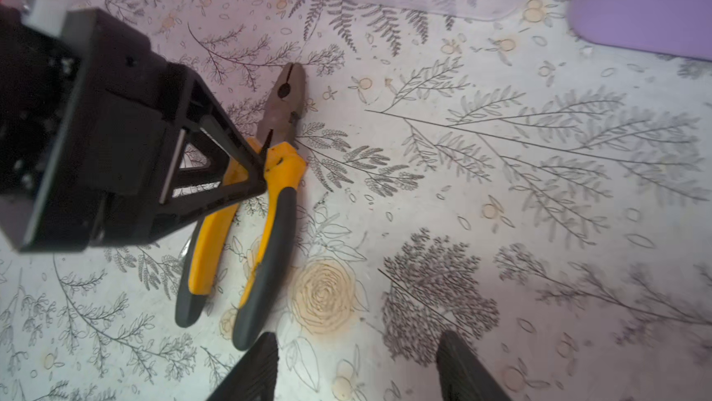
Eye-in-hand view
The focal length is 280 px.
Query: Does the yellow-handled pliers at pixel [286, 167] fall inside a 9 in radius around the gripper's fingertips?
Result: Yes
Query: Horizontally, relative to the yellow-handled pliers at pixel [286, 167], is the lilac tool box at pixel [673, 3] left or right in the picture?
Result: Right
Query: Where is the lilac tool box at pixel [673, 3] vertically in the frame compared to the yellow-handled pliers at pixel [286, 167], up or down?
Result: Up
